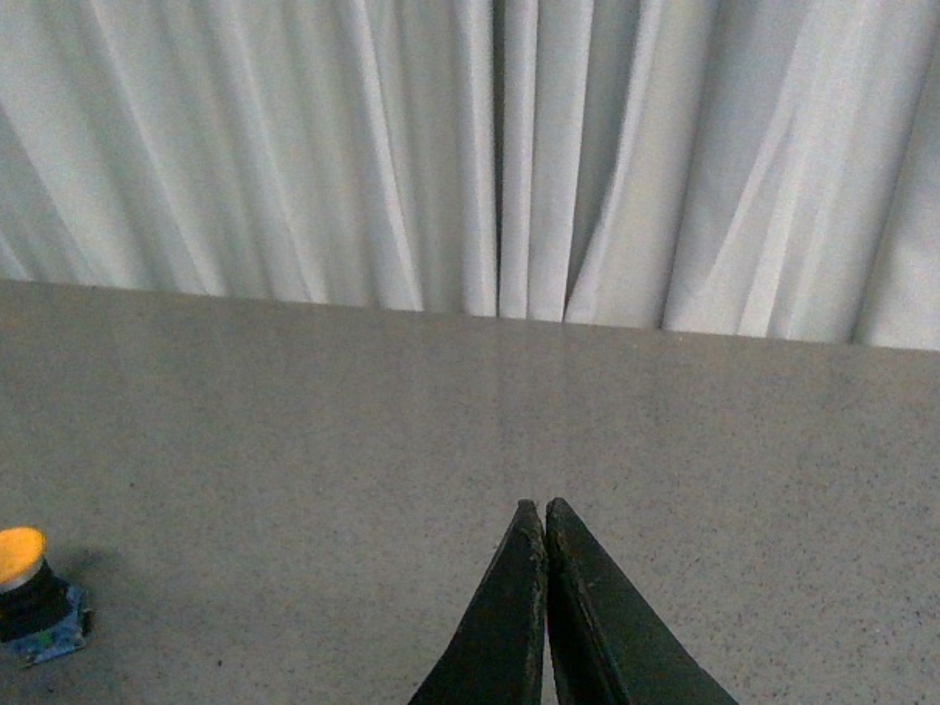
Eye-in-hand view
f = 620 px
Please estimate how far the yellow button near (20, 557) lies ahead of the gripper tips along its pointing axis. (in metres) 0.148 metres.
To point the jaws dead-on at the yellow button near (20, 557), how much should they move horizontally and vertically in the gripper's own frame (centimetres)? Left 25.0 centimetres and down 16.6 centimetres.
